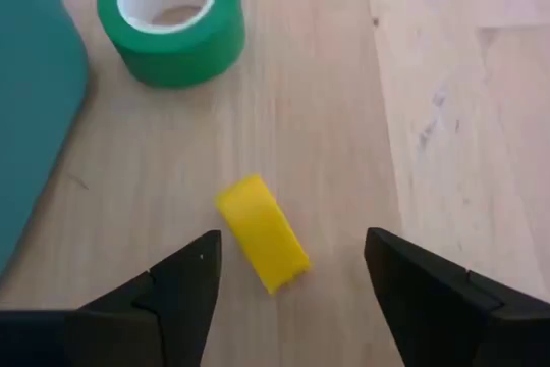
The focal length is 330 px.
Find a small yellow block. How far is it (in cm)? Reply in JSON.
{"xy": [260, 246], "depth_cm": 10.7}
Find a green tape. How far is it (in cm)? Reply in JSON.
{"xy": [171, 37], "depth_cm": 13.3}
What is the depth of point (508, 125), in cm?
13.7
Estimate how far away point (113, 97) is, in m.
0.153
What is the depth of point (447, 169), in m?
0.132
